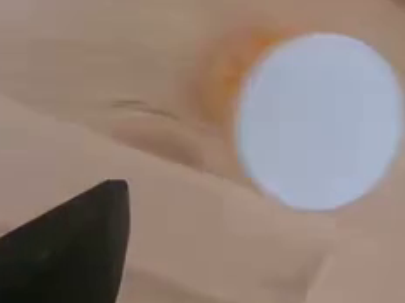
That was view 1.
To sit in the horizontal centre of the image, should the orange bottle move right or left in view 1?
left
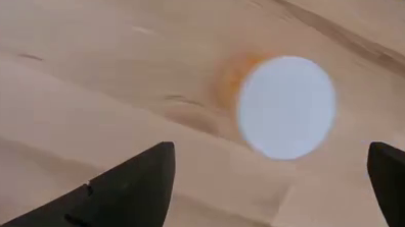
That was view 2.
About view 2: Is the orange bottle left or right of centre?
right
